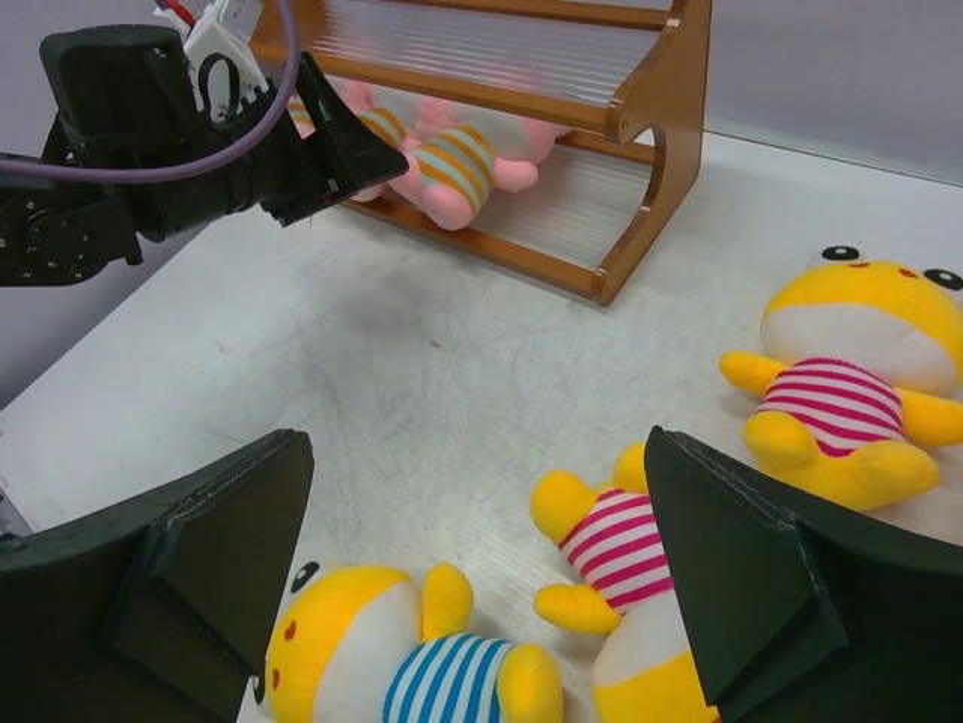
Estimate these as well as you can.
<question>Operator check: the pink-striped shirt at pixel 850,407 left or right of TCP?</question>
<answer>right</answer>
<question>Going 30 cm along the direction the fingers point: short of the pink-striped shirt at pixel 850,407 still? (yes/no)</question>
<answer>no</answer>
